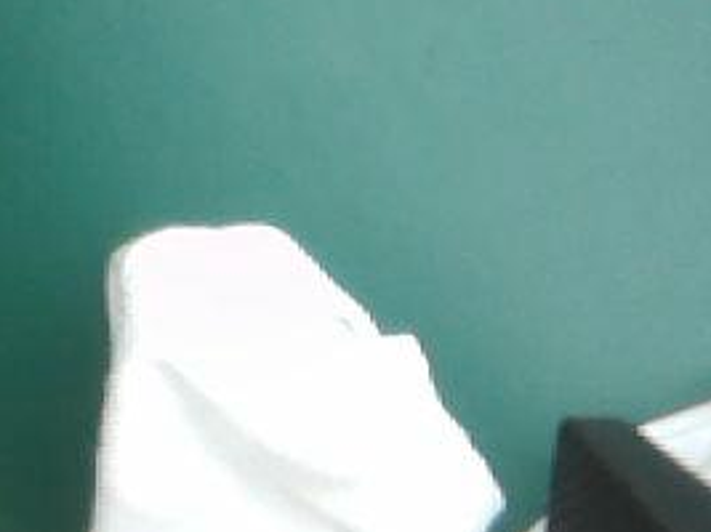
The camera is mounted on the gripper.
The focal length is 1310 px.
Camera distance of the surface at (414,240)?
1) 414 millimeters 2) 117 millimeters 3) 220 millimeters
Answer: 3
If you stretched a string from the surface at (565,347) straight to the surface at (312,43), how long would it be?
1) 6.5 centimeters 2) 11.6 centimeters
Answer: 1
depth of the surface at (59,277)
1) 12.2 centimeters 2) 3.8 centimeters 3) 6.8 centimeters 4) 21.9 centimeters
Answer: 4
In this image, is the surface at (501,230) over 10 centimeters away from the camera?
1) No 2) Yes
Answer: 2
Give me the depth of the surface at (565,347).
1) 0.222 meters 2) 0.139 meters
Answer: 1
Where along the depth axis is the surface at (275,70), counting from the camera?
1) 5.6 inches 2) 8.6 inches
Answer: 2
